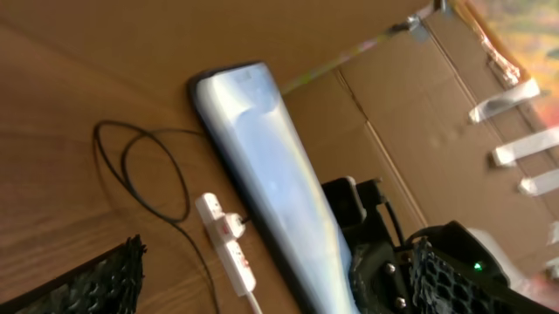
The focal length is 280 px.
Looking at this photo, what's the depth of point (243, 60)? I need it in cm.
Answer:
68.4 centimeters
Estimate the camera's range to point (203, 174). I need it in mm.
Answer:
657 millimeters
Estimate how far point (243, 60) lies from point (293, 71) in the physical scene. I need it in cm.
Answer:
22.3 centimeters
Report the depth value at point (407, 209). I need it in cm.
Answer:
87.4 centimeters
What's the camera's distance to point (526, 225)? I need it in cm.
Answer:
81.9 centimeters
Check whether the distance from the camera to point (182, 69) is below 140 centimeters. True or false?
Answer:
true
